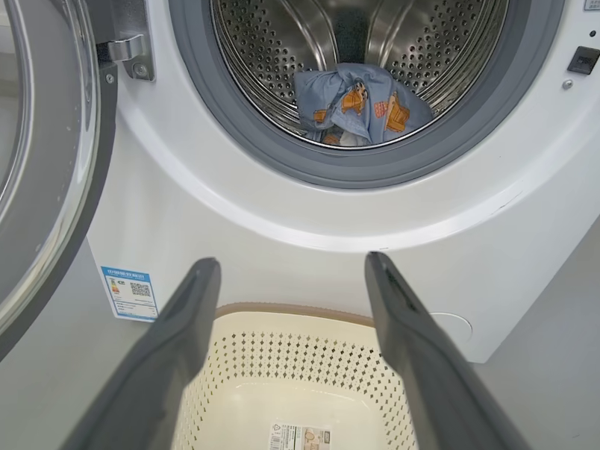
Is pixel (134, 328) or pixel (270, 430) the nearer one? Pixel (270, 430).
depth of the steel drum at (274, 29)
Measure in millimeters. It's roughly 569 mm from the lens.
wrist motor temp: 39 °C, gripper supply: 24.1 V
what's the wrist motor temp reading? The wrist motor is reading 39 °C.
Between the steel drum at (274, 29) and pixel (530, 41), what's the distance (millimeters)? Close to 405 mm.
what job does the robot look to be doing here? It looks like it's moving laundry between the washing machine and a basket.
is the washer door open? Yes, it's open.
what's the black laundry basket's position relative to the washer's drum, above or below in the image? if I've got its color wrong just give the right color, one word Cream
